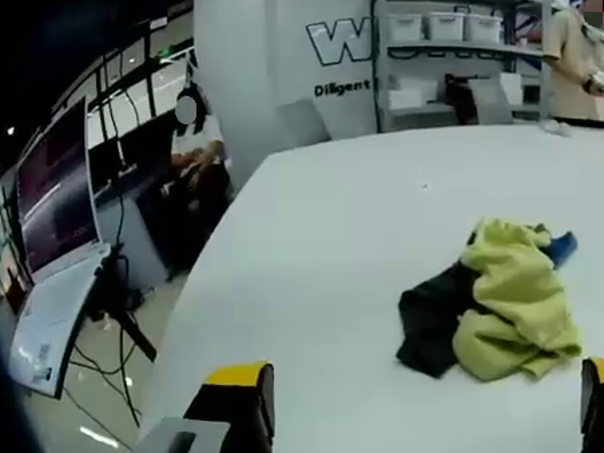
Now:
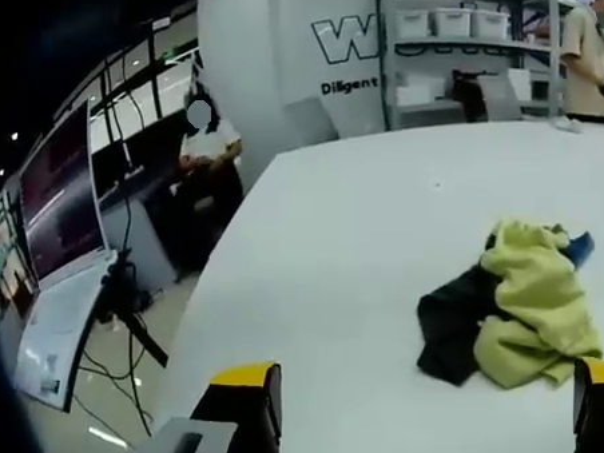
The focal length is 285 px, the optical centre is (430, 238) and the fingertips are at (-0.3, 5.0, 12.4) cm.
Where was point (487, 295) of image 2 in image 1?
[466, 291]
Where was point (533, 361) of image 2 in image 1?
[511, 355]
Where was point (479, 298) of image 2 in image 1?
[458, 294]
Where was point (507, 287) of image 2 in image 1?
[484, 282]
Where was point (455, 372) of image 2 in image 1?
[433, 364]
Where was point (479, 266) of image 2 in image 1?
[459, 263]
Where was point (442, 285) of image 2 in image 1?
[423, 281]
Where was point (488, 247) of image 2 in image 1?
[469, 244]
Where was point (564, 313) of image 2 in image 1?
[541, 308]
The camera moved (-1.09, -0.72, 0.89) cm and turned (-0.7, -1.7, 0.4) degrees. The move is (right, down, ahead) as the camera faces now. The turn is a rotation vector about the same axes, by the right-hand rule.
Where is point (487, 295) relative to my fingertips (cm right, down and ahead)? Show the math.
Match in image 1: (466, 291)
Lens distortion: small
Without the rotation = (466, 291) rotated by (0.7, 1.7, -0.4) degrees = (475, 287)
Shift in x = 475 - 487 = -12 px
Pixels from centre = 475 - 430 = 45 px
Depth = (focal length * move right - pixels from centre * move ahead) / shift = (285 * (-1.09) - 45 * 0.89) / (-12) = (-310.65 - 40.05) / (-12) = -350.7 / (-12) = 29.2 cm
Right of the camera ≈ 6.0 cm
Down from the camera ≈ 6.0 cm
Offset = (right, down, depth) - fingertips = (6.0, 6.0, 29.2) - (-0.3, 5.0, 12.4) = (6.3, 1.0, 16.8) cm
Is that point where the fingertips would close? no
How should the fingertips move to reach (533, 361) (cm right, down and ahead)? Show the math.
Match in image 1: (511, 355)
Lens distortion: too large to triangulate
Estimated depth ≈ 23.4 cm
Right of the camera ≈ 9.6 cm
Down from the camera ≈ 11.4 cm
Offset = (right, down, depth) - fingertips = (9.6, 11.4, 23.4) - (-0.3, 5.0, 12.4) = (9.9, 6.4, 11.0) cm
Is that point where the fingertips would close? no
